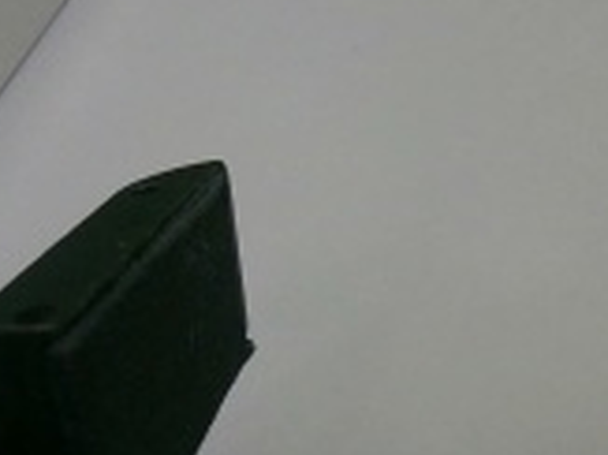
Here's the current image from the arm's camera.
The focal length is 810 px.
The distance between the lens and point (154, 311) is 0.09 meters.
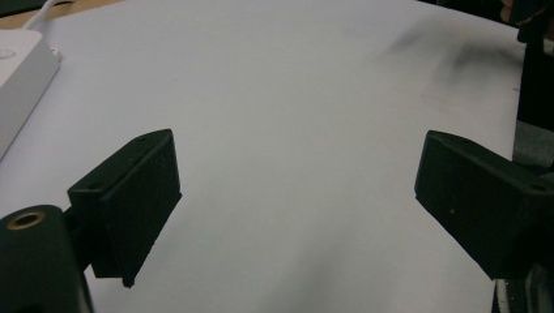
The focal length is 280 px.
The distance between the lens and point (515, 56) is 0.37 meters.
